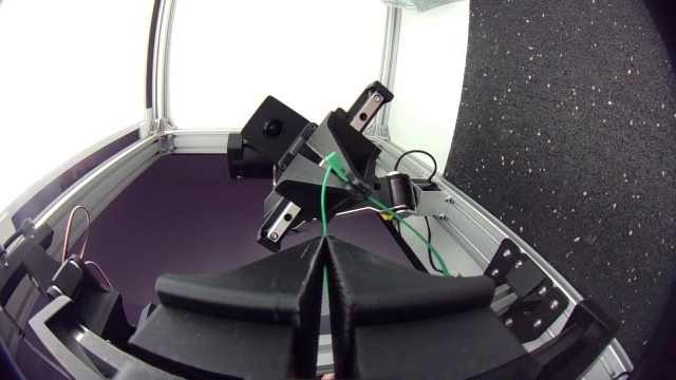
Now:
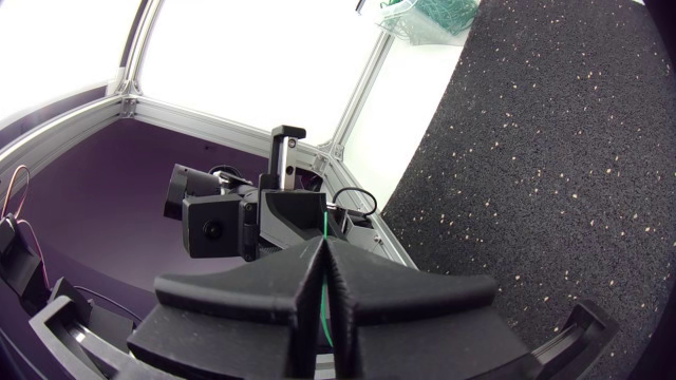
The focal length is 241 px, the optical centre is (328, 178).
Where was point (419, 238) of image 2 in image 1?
[487, 185]
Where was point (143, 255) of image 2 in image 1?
hidden
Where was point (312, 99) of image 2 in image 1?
[344, 89]
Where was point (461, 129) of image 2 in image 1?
[494, 73]
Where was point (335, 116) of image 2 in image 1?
hidden
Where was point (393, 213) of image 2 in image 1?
[455, 171]
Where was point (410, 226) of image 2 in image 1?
[475, 177]
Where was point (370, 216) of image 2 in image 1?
[434, 180]
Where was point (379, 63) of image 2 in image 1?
[396, 38]
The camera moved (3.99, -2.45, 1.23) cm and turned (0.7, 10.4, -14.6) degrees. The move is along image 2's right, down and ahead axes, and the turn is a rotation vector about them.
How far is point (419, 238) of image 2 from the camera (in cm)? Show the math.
Match in image 1: (487, 185)
Lens distortion: too large to triangulate
Depth ≈ 39.3 cm
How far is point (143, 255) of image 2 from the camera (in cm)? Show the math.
Match in image 1: hidden, so can't triangulate
Depth ≈ 126.5 cm
